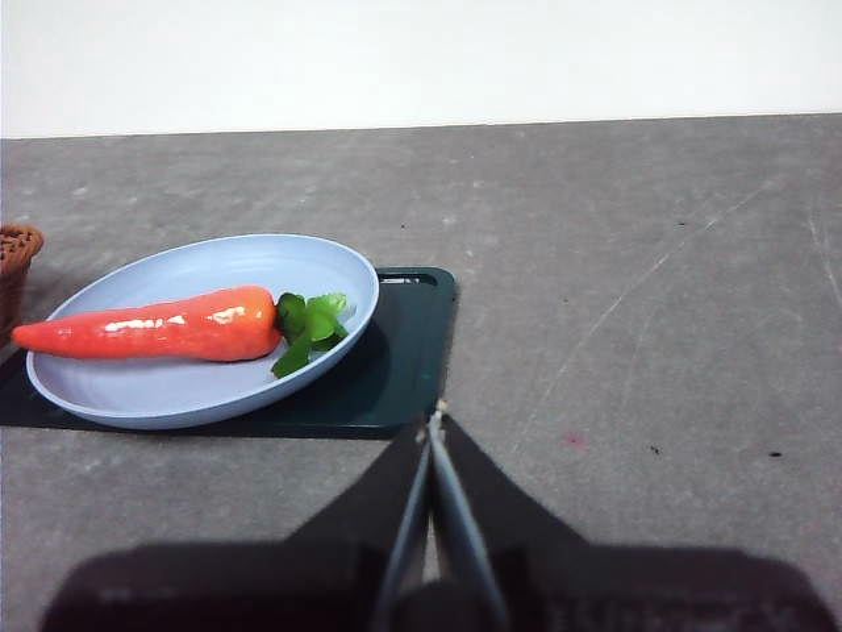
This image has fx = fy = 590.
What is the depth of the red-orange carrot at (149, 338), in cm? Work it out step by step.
Physical size ≈ 11.9 cm
Endpoints: (55, 355), (275, 317)
Size in the image = √((275 − 55)² + (355 − 317)²) = 223 px
Distance from the camera = focal length × physical size / size in the image = 590 × 11.9 / 223 = 31.5 cm
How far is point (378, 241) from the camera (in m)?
0.488
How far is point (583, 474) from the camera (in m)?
0.271
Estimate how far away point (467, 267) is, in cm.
44.0
